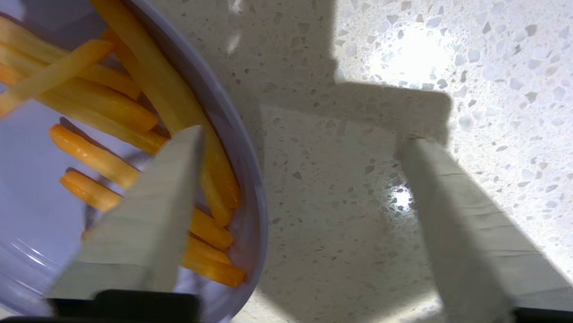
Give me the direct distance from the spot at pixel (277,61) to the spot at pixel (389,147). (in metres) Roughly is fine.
Around 0.06 m.
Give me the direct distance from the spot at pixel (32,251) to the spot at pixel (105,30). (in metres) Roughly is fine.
Around 0.13 m.
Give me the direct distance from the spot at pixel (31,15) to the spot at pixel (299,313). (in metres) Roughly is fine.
Around 0.19 m.
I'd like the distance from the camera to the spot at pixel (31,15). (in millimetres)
Roughly 121 mm.
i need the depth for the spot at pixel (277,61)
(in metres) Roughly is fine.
0.13 m.
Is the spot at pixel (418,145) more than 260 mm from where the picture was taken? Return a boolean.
False
